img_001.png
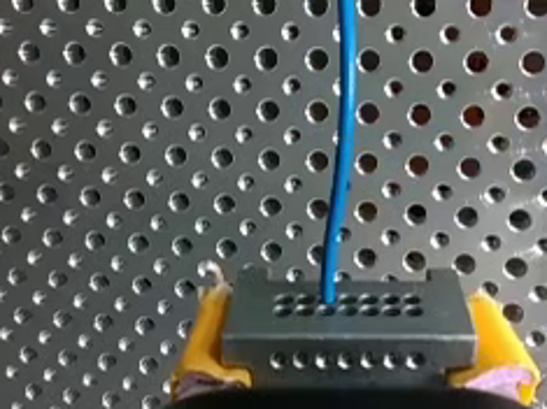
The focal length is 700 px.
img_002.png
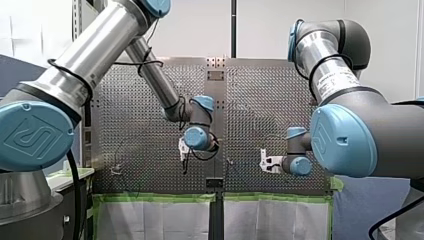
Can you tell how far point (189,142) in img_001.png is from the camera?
Approximately 29.2 centimeters

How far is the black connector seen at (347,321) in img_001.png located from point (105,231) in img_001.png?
Approximately 21.2 centimeters

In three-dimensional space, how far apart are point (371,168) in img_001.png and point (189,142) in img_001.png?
Approximately 7.5 centimeters

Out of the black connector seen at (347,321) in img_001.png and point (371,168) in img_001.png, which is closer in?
The black connector seen at (347,321) in img_001.png

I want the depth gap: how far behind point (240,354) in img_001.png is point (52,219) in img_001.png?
Approximately 19.9 centimeters

